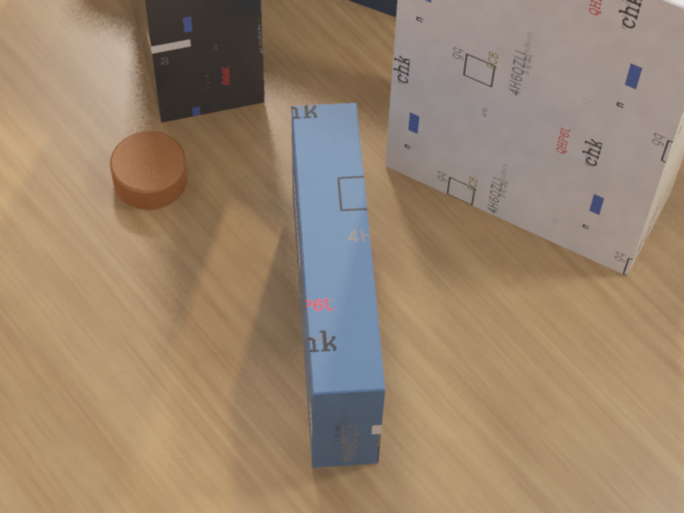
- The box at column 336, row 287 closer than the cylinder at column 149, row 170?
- yes
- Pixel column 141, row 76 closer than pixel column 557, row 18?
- no
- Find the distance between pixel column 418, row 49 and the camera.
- The depth is 82.2cm.
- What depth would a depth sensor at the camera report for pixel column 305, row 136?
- 82.9cm.
